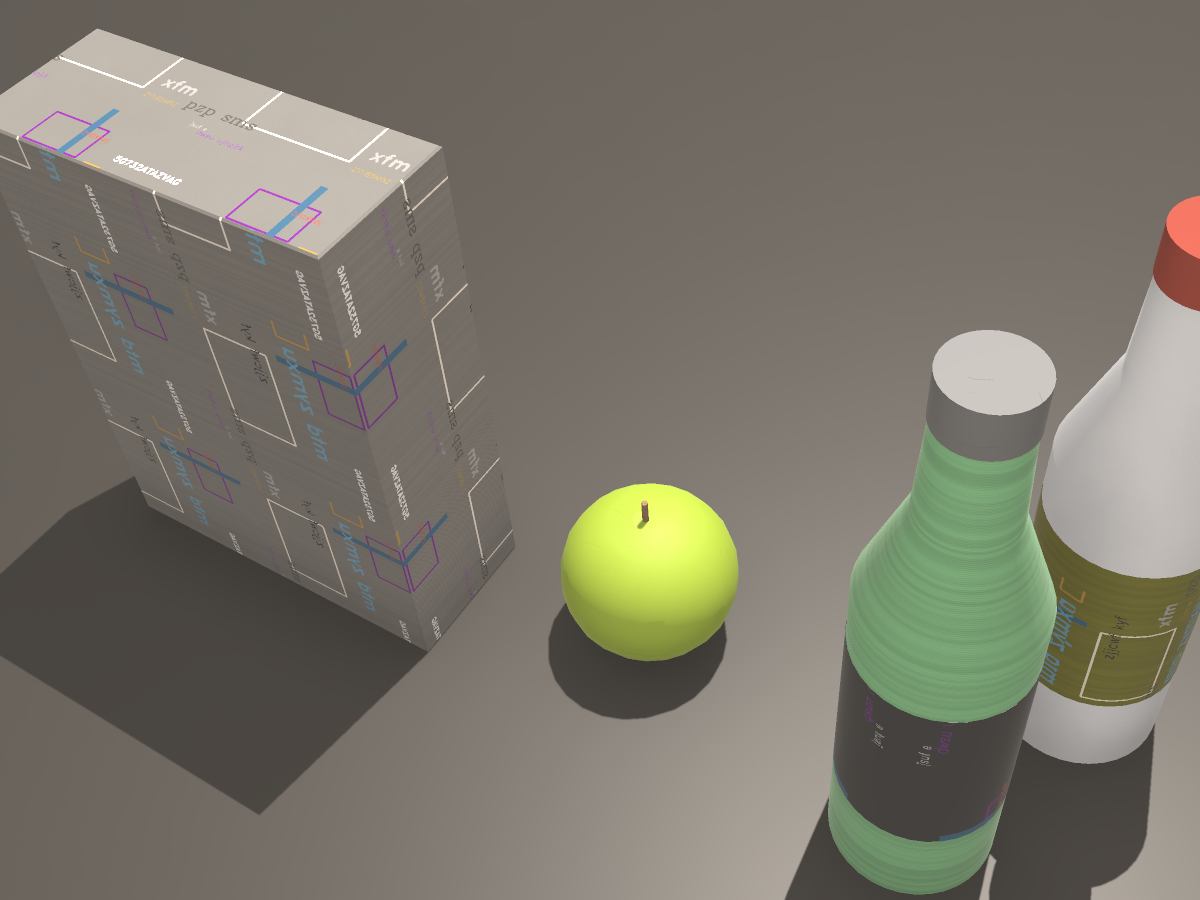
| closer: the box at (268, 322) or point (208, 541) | box at (268, 322) |
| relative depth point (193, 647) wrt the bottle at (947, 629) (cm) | 20 |
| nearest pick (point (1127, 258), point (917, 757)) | point (917, 757) |
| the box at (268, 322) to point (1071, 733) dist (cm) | 32 |
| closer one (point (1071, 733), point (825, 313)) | point (1071, 733) |
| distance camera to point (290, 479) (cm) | 55 |
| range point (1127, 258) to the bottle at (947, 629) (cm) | 39 |
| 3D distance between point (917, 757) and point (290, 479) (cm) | 26 |
